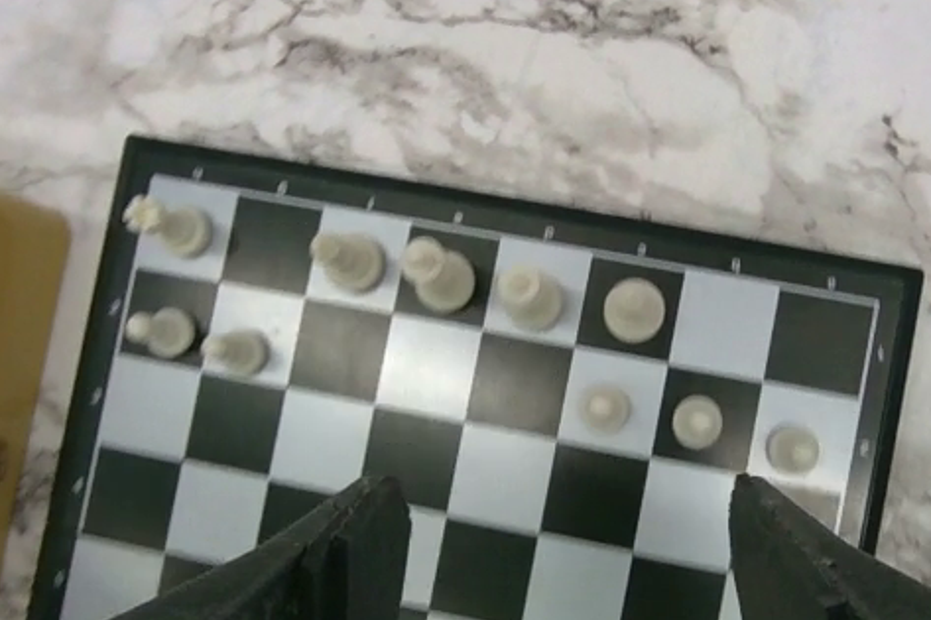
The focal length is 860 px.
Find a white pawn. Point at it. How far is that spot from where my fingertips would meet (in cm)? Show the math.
Where the fingertips would meet: at (564, 493), depth ≈ 14.9 cm
White pawn: at (182, 227), depth ≈ 29.2 cm
Ahead = object depth - fingertip depth = 29.2 - 14.9 = 14.3 cm
Right of the fingertips ≈ -13.7 cm
Down from the fingertips ≈ -7.3 cm
Total distance = √(ahead² + right² + down²) = √(14.3² + (-13.7)² + (-7.3)²) = 21.1 cm
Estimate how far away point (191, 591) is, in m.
0.095
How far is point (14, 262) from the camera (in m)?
0.292
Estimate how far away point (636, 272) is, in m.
0.287
